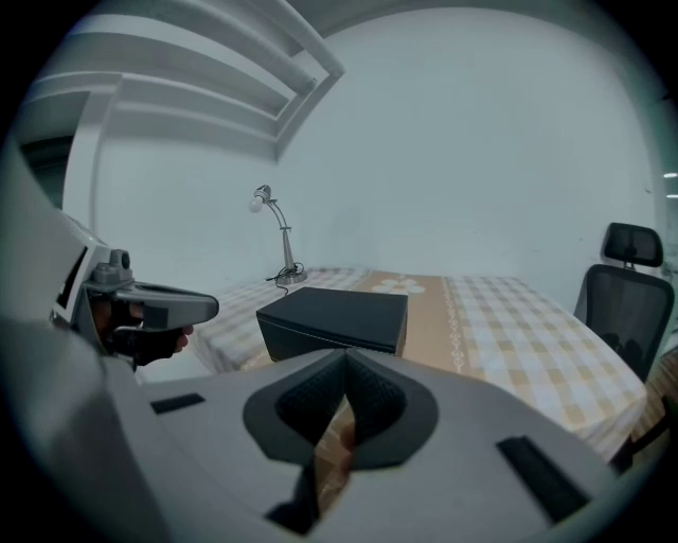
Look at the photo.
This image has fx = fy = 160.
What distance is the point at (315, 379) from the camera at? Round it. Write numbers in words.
Seven centimetres
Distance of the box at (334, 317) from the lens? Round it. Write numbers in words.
Twenty centimetres
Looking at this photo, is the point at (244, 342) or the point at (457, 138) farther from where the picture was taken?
The point at (457, 138)
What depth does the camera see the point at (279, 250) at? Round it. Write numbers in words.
Ninety-four centimetres
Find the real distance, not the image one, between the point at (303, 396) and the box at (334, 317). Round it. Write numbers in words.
Fourteen centimetres
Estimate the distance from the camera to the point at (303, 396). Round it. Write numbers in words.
Six centimetres
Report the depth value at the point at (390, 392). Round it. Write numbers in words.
Six centimetres
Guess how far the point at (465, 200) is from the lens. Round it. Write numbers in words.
Fifty centimetres
